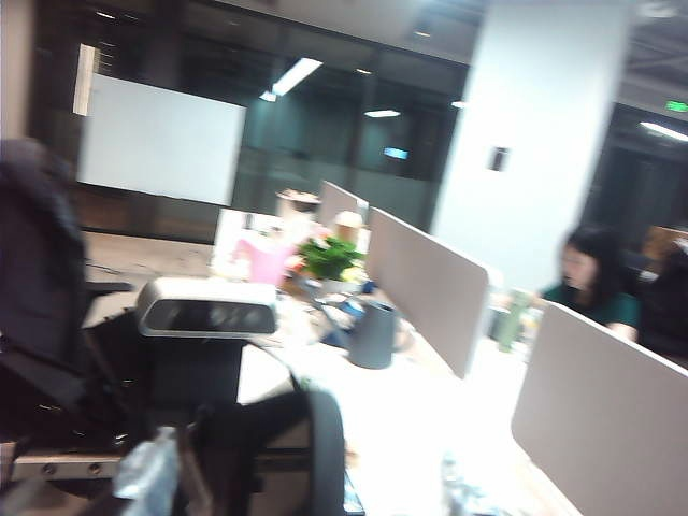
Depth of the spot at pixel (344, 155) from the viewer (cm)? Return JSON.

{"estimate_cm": 491.7}

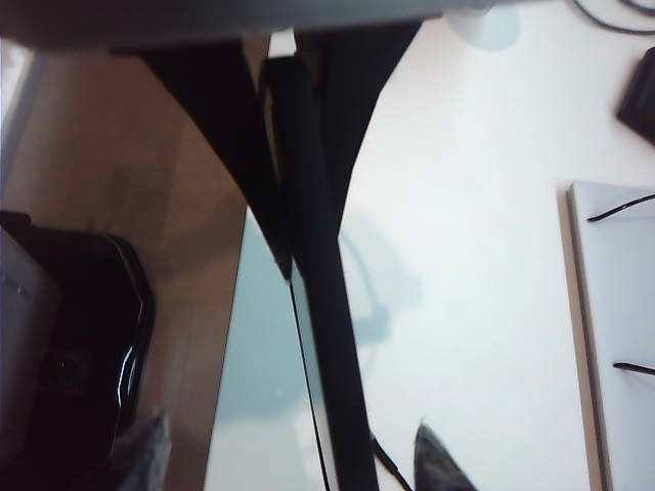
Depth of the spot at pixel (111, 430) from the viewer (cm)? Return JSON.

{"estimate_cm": 85.5}

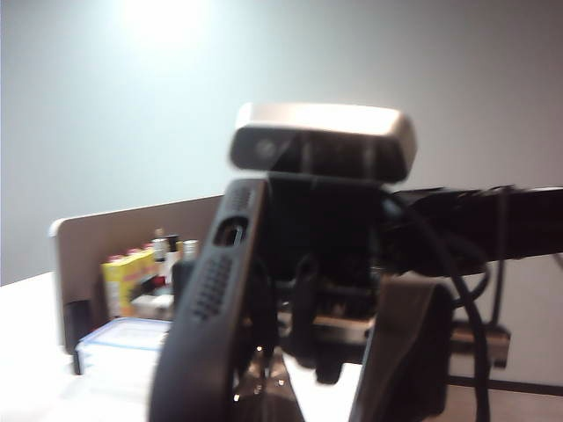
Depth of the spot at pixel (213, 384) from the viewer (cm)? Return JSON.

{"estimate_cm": 7.7}

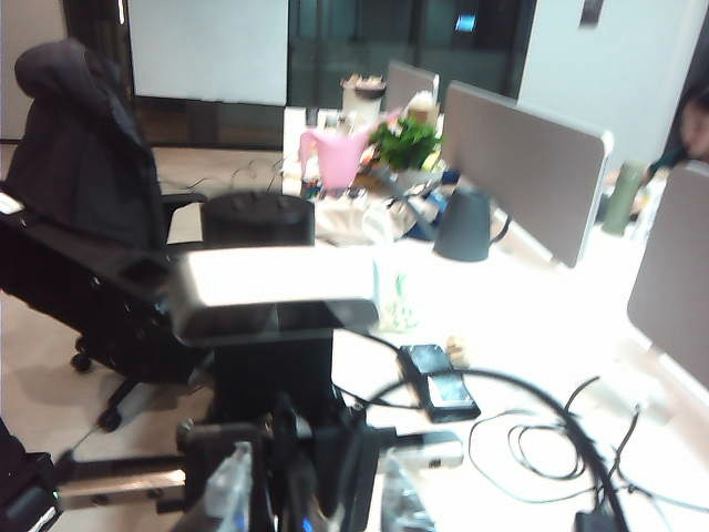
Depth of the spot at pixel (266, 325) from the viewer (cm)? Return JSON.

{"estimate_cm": 18.4}

